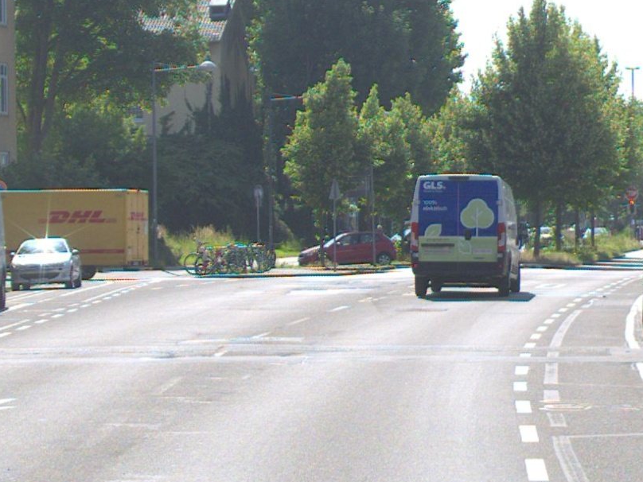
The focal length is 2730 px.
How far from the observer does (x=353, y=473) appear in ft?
55.5

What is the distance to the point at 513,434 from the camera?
65.8 feet

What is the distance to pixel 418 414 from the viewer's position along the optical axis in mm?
21740

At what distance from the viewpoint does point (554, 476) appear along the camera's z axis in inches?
661

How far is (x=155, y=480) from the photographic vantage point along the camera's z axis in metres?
16.7

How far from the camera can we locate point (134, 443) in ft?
63.0

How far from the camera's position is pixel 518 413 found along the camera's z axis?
72.4 ft

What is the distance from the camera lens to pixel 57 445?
63.7ft

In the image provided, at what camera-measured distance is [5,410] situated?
2283cm
